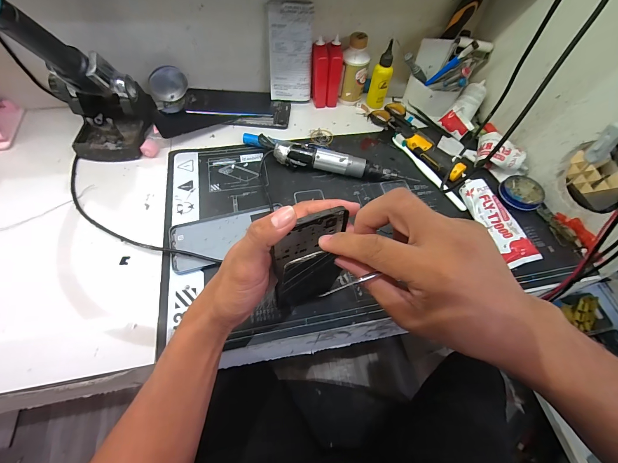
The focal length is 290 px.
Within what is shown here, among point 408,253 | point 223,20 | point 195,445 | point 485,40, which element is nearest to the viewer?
point 408,253

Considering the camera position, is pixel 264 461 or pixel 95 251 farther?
pixel 264 461

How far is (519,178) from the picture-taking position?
48.2cm

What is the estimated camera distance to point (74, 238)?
397mm

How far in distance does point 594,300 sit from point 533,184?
598 mm

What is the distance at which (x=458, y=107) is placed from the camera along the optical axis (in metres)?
0.549

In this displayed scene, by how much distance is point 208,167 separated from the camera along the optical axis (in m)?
0.478

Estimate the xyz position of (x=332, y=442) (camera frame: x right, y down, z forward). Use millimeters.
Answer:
(44, 401, 549)

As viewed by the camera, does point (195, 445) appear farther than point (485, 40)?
No

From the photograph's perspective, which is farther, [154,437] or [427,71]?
[427,71]

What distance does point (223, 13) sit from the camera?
482 mm

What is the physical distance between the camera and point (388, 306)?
0.207m

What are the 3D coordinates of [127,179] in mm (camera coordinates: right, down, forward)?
(-287, -82, 458)

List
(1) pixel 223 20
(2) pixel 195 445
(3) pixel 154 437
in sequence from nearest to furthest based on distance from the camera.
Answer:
(3) pixel 154 437 < (2) pixel 195 445 < (1) pixel 223 20

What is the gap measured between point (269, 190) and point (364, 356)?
2.883ft

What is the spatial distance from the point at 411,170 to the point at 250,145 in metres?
0.285

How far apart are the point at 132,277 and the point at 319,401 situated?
43.8 centimetres

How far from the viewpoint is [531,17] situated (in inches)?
18.06

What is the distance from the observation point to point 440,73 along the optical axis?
541mm

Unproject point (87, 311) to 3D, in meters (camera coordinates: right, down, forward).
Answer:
(-0.265, 0.096, 0.347)

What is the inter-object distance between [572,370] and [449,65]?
0.521m

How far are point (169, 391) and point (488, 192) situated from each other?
0.481 metres

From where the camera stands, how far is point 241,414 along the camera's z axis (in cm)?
46.2
